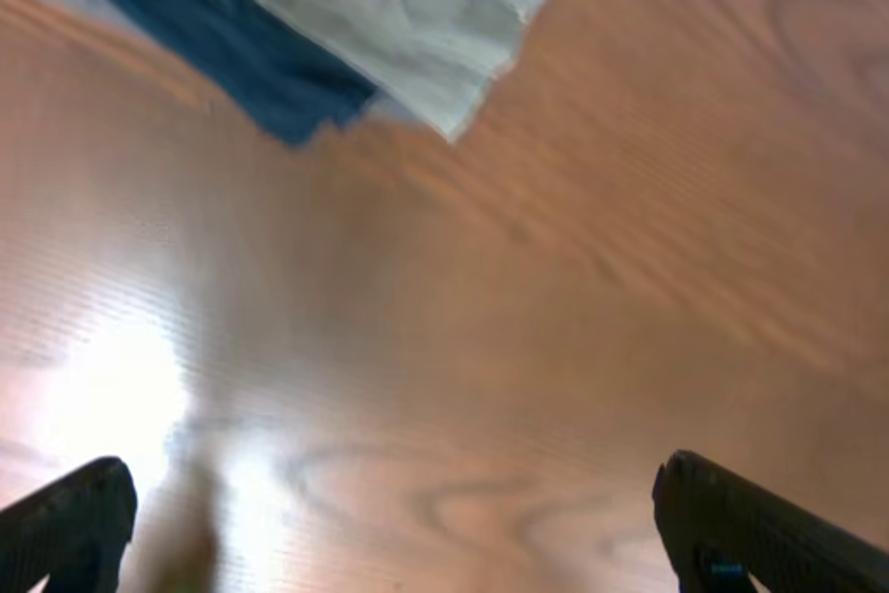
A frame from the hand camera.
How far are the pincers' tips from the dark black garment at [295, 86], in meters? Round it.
Close to 0.28 m.
